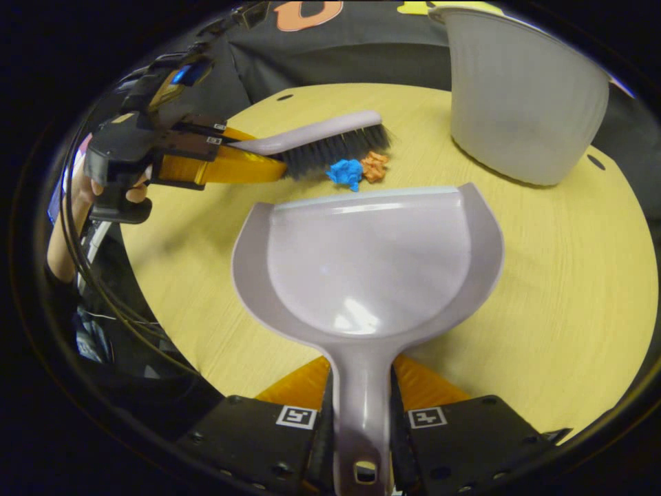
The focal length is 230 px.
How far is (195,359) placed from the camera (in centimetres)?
17.5

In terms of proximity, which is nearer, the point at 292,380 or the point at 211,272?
the point at 292,380

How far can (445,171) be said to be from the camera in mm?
215

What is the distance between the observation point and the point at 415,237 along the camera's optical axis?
0.565 ft

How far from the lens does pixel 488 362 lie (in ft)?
0.360

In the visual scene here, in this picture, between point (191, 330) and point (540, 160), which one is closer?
point (540, 160)

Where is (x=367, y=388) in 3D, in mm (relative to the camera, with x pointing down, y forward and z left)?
(81, 90, -15)

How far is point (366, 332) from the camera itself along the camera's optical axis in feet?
0.471

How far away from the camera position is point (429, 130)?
267 mm

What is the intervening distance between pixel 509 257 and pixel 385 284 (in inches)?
4.58

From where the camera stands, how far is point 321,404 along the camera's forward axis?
0.247ft

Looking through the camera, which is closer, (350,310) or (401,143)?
(350,310)

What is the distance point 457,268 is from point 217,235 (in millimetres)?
269

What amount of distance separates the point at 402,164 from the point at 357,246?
13.6 centimetres

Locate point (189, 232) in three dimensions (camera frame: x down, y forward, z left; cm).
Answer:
(-2.8, 28.9, 21.9)

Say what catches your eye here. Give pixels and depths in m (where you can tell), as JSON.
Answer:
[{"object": "dustpan", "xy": [363, 268], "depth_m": 0.173}, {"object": "table", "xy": [563, 275]}, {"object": "broom", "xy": [326, 141], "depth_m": 0.211}]

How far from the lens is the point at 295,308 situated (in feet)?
0.549

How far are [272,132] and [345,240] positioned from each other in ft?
1.108
